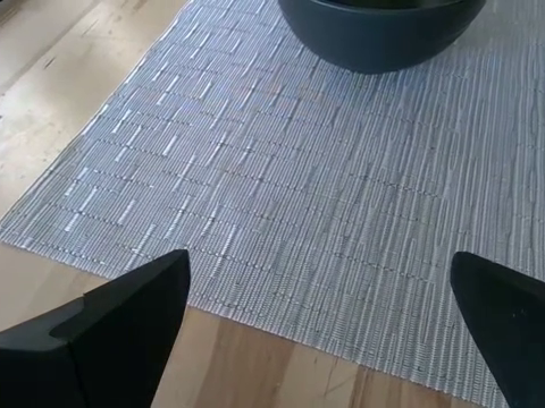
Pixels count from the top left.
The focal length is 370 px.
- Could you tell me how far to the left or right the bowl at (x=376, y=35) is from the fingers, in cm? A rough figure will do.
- 4 cm to the right to line up with the bowl at (x=376, y=35).
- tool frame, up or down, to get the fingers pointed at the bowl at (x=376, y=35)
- In the tool frame, the vertical direction toward the bowl at (x=376, y=35) is up.
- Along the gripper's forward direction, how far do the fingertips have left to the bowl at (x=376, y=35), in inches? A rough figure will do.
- 5 in along the approach axis.
